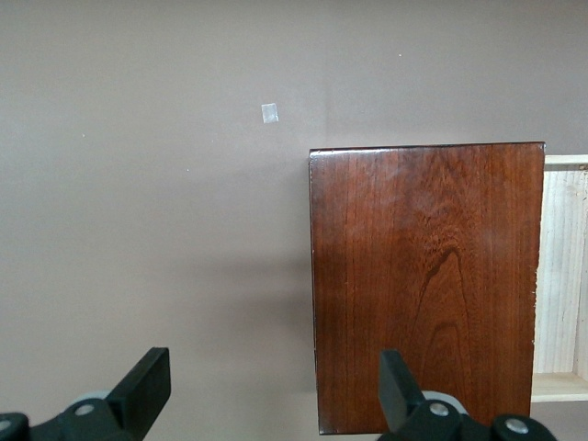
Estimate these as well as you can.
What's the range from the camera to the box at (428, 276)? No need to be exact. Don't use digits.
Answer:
Forty centimetres.
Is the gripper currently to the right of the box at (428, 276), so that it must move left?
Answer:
No.
